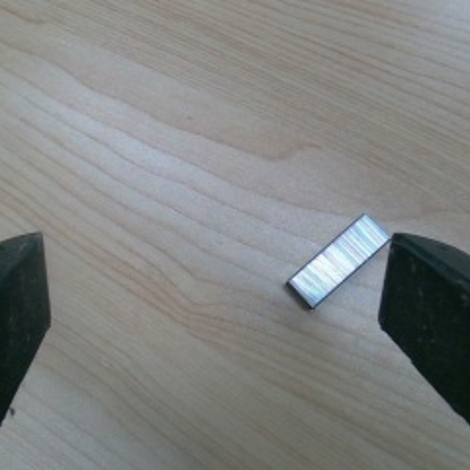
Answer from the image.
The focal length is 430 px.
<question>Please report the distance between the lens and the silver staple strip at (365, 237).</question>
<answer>14.5 cm</answer>
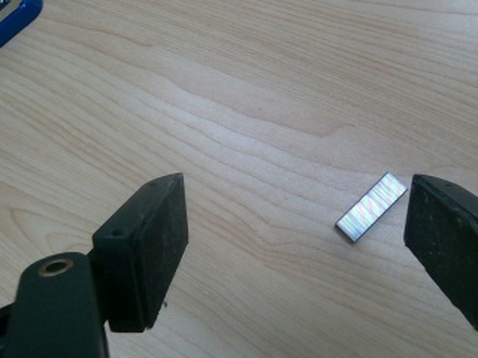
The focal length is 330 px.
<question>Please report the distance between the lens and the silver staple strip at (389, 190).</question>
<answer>15.3 cm</answer>
